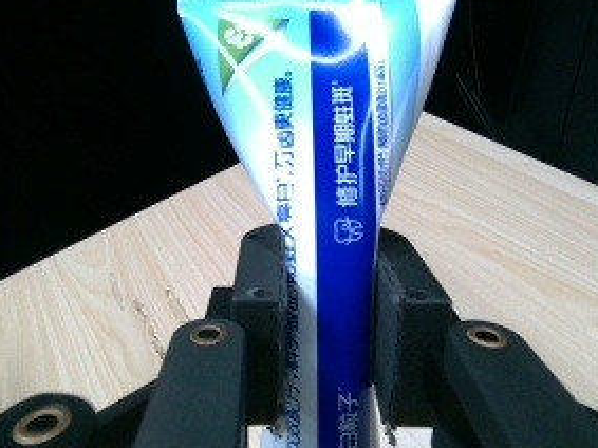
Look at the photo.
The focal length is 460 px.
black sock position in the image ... Not found
toothpaste tube (x, y) ... (337,206)
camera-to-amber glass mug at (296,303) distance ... Not visible
